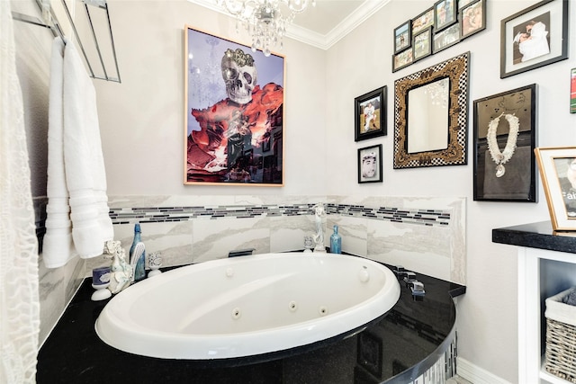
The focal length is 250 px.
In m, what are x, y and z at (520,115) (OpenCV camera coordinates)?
(1.09, -0.36, 1.18)

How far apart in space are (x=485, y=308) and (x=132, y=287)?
72.3 inches

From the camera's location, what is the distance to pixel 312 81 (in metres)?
2.38

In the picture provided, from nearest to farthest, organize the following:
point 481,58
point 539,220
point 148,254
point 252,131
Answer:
1. point 539,220
2. point 481,58
3. point 148,254
4. point 252,131

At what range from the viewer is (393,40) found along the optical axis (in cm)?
181

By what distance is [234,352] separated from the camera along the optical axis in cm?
78

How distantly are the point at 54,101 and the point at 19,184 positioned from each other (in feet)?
1.53

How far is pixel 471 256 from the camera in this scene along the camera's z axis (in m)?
1.40

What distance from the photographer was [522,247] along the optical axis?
0.66 metres

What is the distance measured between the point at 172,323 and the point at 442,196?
66.6 inches

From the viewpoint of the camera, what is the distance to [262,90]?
209 centimetres

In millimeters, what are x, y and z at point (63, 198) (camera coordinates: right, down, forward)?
(-644, 18, 721)

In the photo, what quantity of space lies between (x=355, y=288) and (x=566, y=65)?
4.95ft

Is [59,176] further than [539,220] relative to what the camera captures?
No

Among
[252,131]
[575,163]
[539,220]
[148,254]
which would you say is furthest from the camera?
[252,131]

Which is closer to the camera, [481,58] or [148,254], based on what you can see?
[481,58]

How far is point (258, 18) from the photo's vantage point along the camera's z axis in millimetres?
1572

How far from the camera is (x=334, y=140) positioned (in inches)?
92.8

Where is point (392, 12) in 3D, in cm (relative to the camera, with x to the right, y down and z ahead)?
(75, -130, 181)

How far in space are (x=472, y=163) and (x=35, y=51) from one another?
195cm

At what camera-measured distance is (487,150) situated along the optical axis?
1307 millimetres

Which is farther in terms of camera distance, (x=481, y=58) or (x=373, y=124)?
(x=373, y=124)

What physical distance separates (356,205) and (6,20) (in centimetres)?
202
